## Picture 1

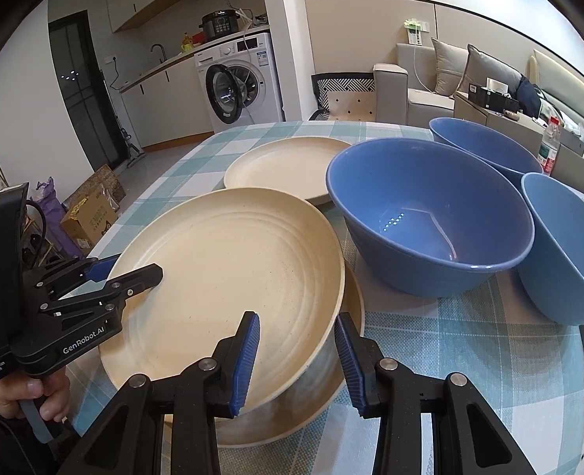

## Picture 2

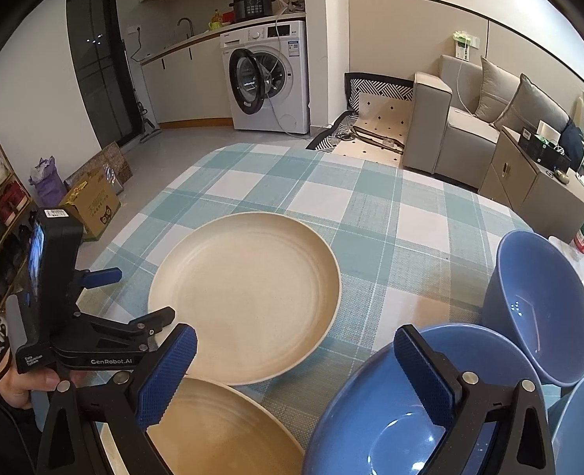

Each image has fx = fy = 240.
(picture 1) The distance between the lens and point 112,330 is 11.2cm.
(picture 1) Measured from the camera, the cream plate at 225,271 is 18.6cm away.
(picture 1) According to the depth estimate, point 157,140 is 217.2cm from the camera.
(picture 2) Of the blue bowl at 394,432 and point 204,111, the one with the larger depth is point 204,111.
